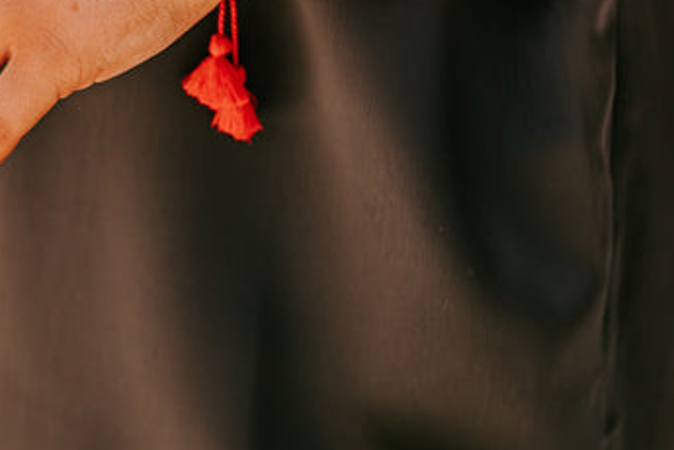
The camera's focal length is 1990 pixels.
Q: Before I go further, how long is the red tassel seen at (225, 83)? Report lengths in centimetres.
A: 5.4 centimeters
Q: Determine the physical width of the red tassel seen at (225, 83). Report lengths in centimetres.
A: 2.4 centimeters
